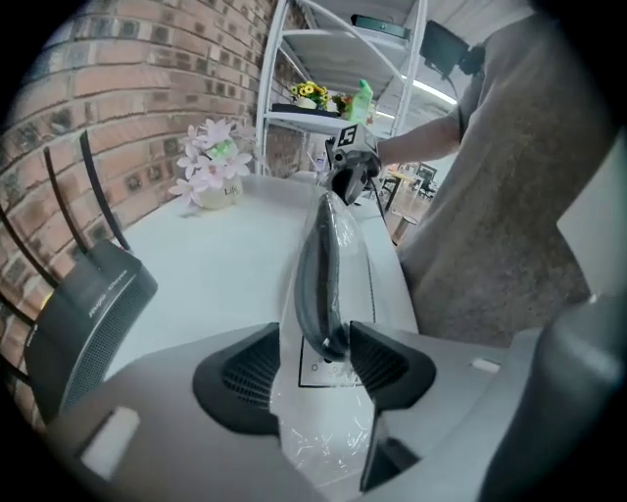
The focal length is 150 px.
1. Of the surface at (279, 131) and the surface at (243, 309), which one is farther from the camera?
Looks like the surface at (279, 131).
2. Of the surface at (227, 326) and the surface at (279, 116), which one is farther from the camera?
Looks like the surface at (279, 116).
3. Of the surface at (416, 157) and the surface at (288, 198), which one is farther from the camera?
Looks like the surface at (288, 198).
